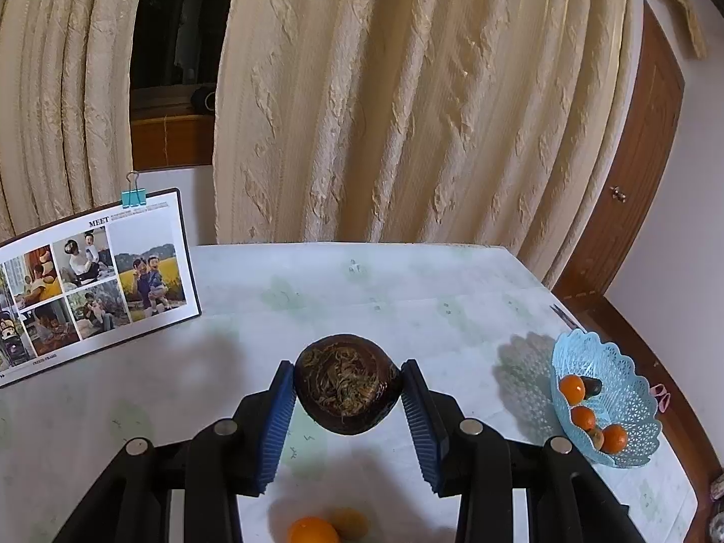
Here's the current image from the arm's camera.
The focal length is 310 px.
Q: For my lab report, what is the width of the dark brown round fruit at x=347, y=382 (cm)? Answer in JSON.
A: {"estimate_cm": 3.8}
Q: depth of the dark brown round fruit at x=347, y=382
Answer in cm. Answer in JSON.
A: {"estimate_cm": 10.9}
